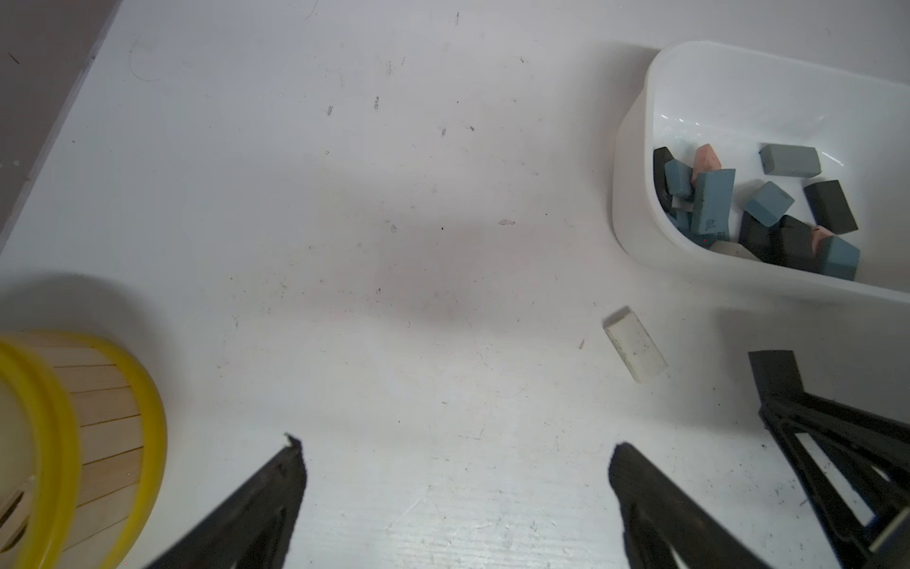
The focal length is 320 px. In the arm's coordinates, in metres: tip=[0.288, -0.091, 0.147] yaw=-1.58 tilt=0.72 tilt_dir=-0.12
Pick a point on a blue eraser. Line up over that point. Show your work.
Blue eraser: at (769, 204)
Going straight down, the gripper lands at: (435, 403)
Gap right in the image ≈ 0.267 m
Gap up in the image ≈ 0.140 m
Image right, in the arm's axes = (cos(yaw), sin(yaw)) = (cos(-1.58), sin(-1.58)) = (-0.009, -1.000)
Image up, in the arm's axes = (-sin(yaw), cos(yaw)) = (1.000, -0.009)
Move = gap right · image right + gap up · image up = 0.267 · (-0.009, -1.000) + 0.140 · (1.000, -0.009) = (0.138, -0.268) m
New position = tip + move = (0.288, -0.091) + (0.138, -0.268) = (0.426, -0.359) m
Length of the move = √(0.138² + (-0.268)²) = 0.301 m
Lined up before moving (within 0.02 m)? 0.301 ≥ 0.02, so no
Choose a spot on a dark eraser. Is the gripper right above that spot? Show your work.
Dark eraser: at (826, 198)
Going straight down, the gripper lands at: (435, 403)
Gap right in the image ≈ 0.334 m
Gap up in the image ≈ 0.152 m
Image right, in the arm's axes = (cos(yaw), sin(yaw)) = (cos(-1.58), sin(-1.58)) = (-0.009, -1.000)
Image up, in the arm's axes = (-sin(yaw), cos(yaw)) = (1.000, -0.009)
Move = gap right · image right + gap up · image up = 0.334 · (-0.009, -1.000) + 0.152 · (1.000, -0.009) = (0.149, -0.335) m
New position = tip + move = (0.288, -0.091) + (0.149, -0.335) = (0.437, -0.426) m
Length of the move = √(0.149² + (-0.335)²) = 0.367 m
Lined up (within 0.02 m)? 0.367 ≥ 0.02, so no
